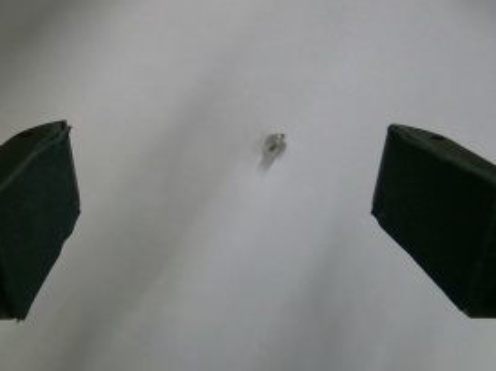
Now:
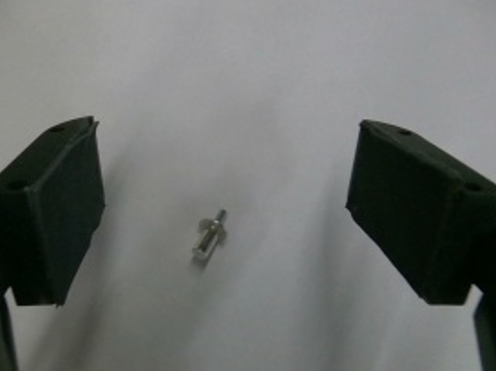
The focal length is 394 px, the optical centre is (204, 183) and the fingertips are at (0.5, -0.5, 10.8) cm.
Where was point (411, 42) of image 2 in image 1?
[419, 46]
